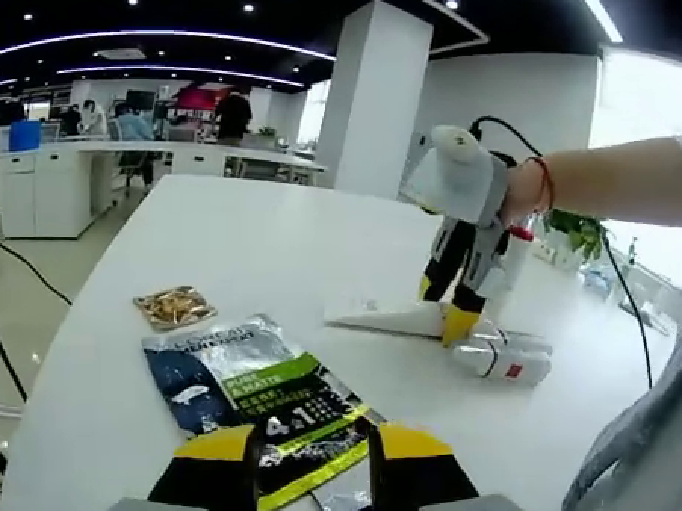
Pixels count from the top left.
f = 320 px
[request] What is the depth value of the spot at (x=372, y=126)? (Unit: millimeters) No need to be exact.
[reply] 2825 mm
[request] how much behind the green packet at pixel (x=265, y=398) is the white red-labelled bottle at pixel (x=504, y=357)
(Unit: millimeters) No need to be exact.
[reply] 68 mm
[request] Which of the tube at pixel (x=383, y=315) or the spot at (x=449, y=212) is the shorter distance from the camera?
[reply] The spot at (x=449, y=212)
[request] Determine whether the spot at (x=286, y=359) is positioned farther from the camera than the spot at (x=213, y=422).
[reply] Yes
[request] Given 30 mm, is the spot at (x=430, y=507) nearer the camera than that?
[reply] No
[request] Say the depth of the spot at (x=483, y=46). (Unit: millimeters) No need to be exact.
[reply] 2737 mm
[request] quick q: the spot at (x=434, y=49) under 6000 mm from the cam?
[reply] Yes
